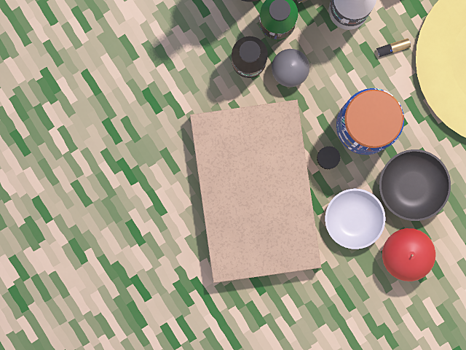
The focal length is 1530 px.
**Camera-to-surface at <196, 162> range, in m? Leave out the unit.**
2.25

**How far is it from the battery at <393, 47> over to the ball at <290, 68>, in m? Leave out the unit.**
0.16

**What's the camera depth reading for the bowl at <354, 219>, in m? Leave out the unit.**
2.28

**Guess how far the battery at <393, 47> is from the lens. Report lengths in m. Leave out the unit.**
2.28

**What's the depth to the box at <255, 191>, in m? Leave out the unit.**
2.25

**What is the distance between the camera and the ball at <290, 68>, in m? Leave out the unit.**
2.24

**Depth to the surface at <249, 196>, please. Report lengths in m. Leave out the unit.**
2.25

